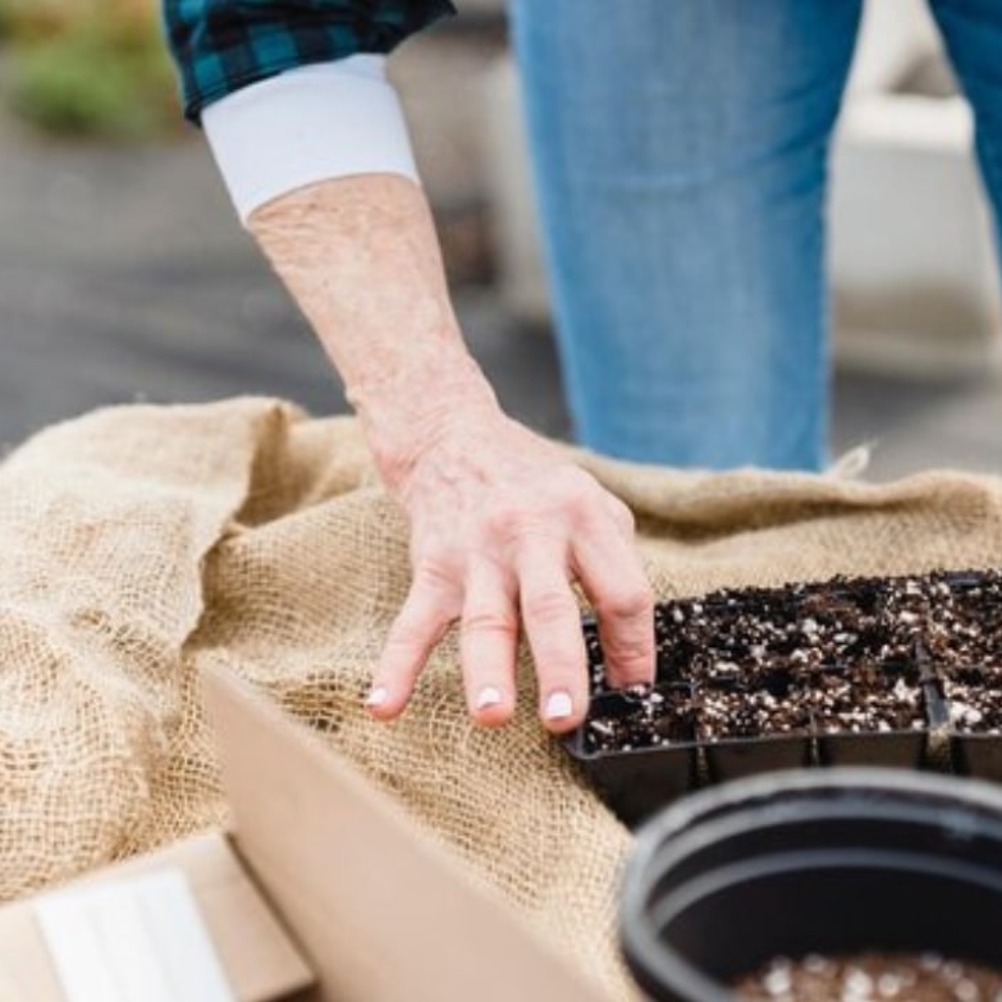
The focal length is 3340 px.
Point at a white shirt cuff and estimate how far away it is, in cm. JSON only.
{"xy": [308, 131], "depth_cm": 162.0}
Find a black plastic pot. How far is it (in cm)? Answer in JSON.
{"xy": [888, 887], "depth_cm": 116.4}
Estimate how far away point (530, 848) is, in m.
1.42
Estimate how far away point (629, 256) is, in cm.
191.6
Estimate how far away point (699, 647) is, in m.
1.47
